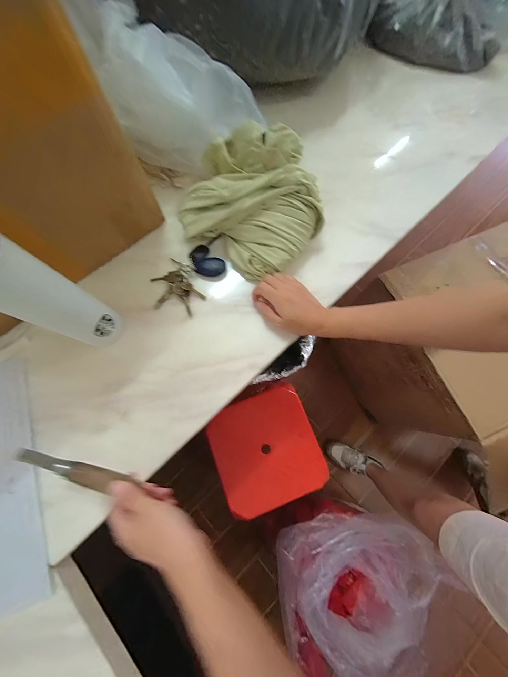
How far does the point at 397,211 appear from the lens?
0.487 m

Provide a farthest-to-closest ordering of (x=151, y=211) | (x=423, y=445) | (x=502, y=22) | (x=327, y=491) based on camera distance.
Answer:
(x=423, y=445), (x=327, y=491), (x=502, y=22), (x=151, y=211)

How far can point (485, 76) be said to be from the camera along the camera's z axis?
1.929 ft

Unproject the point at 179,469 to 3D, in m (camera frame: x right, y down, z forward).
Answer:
(-0.270, 0.476, 0.860)

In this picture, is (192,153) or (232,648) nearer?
(232,648)

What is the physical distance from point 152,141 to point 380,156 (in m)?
0.470

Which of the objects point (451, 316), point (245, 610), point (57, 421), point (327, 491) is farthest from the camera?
point (327, 491)

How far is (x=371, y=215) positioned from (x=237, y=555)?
121.0cm

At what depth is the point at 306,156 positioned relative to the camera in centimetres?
48.6

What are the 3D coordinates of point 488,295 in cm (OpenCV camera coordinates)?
(25.7, -4.8, 26.0)

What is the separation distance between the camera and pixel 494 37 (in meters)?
0.569

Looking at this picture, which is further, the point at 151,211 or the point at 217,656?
the point at 151,211

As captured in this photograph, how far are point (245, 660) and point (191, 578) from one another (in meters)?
0.070

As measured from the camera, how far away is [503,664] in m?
0.852

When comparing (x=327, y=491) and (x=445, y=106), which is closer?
(x=445, y=106)

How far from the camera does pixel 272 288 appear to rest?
0.380 metres

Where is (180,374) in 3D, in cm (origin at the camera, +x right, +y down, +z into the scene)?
(-12.2, 5.9, 38.8)

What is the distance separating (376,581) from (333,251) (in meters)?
0.879

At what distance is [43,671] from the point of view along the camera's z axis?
294 mm

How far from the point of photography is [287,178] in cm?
37.3

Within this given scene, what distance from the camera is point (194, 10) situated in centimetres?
41.7

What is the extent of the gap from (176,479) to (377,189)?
3.398 ft

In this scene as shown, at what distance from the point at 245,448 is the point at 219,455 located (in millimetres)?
67
